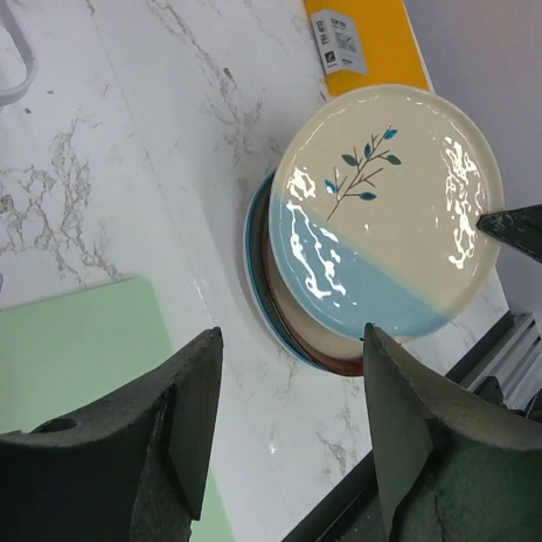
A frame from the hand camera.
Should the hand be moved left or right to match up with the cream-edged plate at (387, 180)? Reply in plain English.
To grasp the cream-edged plate at (387, 180), the jaws have to slide right.

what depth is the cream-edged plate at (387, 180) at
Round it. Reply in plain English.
The estimated depth of the cream-edged plate at (387, 180) from the camera is 37 cm.

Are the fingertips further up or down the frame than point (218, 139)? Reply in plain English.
The fingertips are further down in the frame.

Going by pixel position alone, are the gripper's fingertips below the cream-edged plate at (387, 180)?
Yes.

